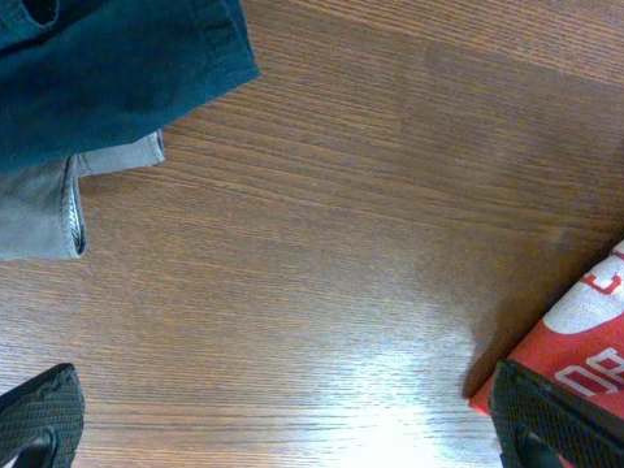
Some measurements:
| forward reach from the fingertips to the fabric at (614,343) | 14 centimetres |
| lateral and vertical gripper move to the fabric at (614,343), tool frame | Right: 21 centimetres, down: 11 centimetres |
